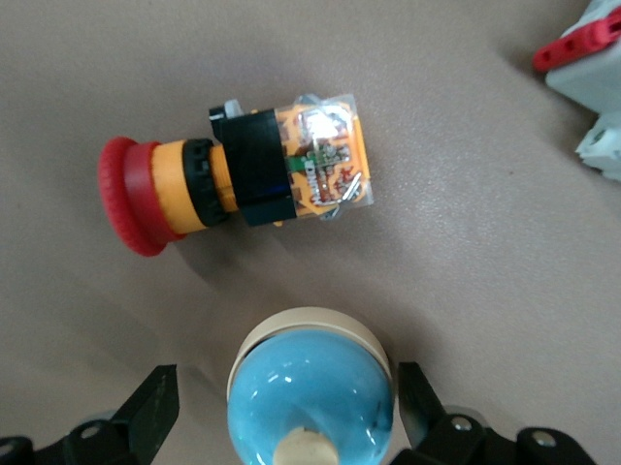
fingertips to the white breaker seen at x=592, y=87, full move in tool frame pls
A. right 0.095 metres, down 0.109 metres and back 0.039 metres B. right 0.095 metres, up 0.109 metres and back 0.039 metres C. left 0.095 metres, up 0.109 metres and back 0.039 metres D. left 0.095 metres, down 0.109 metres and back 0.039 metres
B
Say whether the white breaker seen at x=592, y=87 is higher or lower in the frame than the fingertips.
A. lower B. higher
B
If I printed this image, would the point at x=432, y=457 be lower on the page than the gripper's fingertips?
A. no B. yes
B
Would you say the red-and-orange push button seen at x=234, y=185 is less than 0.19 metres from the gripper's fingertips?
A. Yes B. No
A
